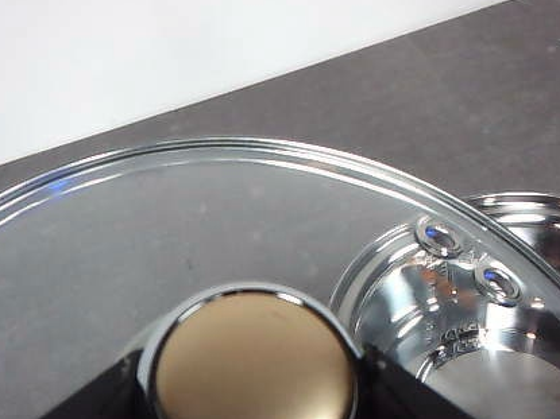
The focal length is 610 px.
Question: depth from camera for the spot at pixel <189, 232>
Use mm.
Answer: The distance from the camera to the spot at pixel <189, 232> is 597 mm.

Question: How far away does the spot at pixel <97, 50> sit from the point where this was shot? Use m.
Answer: The estimated depth of the spot at pixel <97, 50> from the camera is 0.753 m.

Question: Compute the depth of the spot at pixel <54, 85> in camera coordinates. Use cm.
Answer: The camera sees the spot at pixel <54, 85> at a depth of 76.7 cm.

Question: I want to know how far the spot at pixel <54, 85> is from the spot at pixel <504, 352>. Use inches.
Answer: Measured point to point, the spot at pixel <54, 85> and the spot at pixel <504, 352> are 24.6 in apart.

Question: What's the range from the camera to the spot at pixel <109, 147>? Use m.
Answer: The camera is separated from the spot at pixel <109, 147> by 0.818 m.

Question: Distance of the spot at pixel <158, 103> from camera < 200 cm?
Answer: yes

